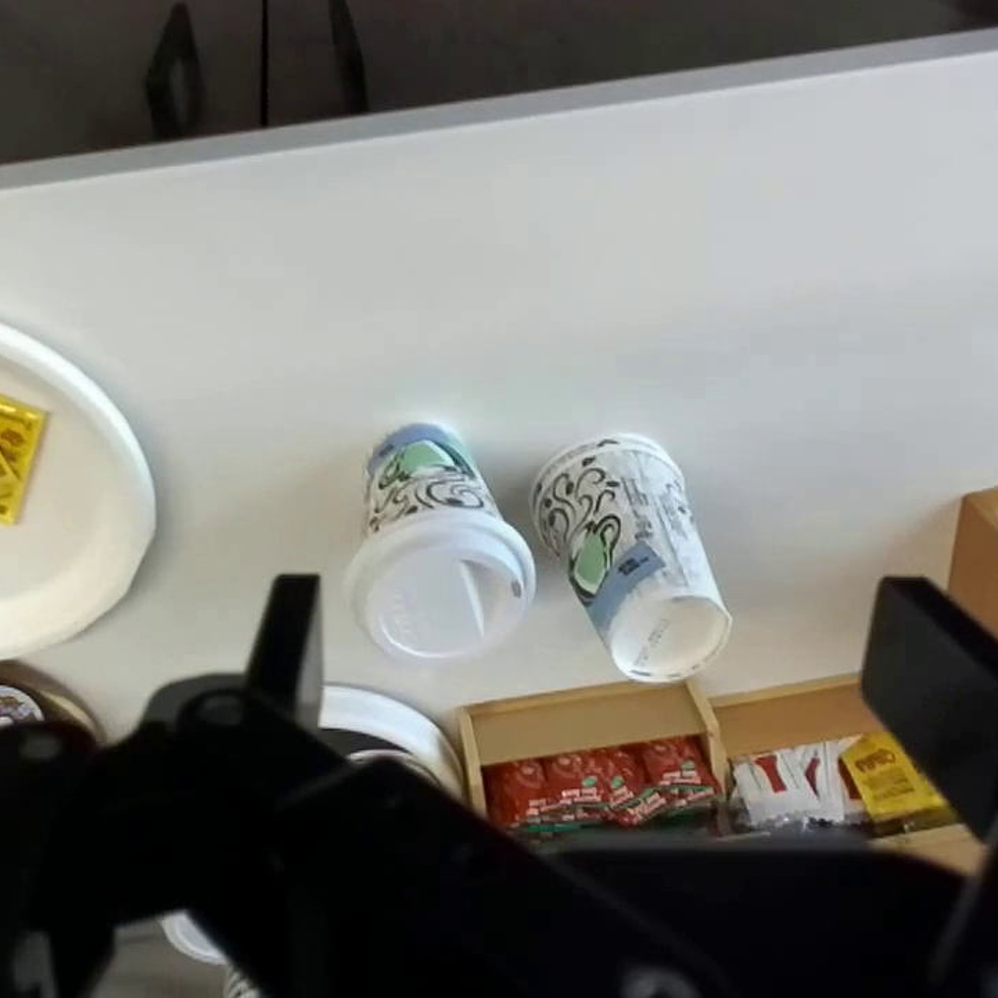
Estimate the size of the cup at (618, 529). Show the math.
True span ≈ 13.8 cm
Opposite edges: (589, 441), (669, 681)
Span in the image = √((669 − 589)² + (681 − 441)²) = 253 px
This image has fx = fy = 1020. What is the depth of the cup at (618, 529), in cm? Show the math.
Depth = focal length × true span ÷ span in the image = 1020 × 13.8 ÷ 253 = 55.6 cm
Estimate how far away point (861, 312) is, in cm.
54.7
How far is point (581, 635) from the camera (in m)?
0.666
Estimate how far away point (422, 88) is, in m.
0.562
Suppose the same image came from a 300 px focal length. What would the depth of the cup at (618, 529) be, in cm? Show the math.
Depth = focal length × true span ÷ span in the image = 300 × 13.8 ÷ 253 = 16.4 cm
